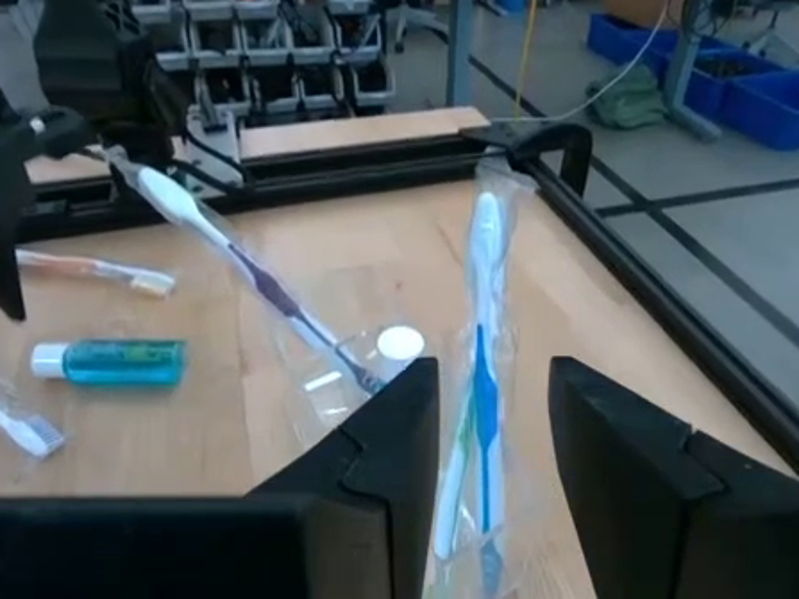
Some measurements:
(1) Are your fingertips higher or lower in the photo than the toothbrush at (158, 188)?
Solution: Lower
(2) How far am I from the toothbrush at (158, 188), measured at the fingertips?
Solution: Approximately 9.5 inches
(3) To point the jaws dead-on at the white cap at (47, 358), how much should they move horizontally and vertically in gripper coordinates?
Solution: Left by 10.2 inches and down by 4.7 inches
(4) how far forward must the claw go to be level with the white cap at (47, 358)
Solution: Approximately 8.9 inches
